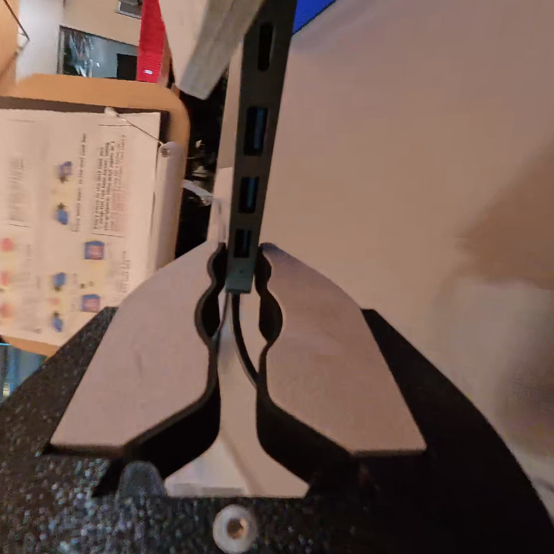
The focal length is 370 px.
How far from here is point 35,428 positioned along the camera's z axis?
0.061 meters

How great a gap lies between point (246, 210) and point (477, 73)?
126mm

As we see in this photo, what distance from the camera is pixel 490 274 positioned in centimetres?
14.8

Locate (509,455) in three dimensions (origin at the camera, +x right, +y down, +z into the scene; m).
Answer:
(0.038, 0.030, 0.067)

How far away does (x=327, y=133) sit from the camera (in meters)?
0.276

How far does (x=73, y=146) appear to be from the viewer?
1.342 ft

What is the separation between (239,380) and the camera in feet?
1.346

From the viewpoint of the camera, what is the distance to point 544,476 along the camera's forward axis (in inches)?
4.91

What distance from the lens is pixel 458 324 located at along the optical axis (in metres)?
0.158

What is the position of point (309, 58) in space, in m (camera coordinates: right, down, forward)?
(0.024, -0.186, 0.317)

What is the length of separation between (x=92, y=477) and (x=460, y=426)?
0.064 m

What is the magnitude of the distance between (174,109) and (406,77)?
10.98 inches

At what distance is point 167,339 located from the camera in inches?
3.22

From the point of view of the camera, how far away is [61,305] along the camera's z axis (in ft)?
1.397

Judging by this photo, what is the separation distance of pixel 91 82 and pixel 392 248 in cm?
40.0

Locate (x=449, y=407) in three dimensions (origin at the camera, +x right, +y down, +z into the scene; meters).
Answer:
(0.032, 0.025, 0.074)
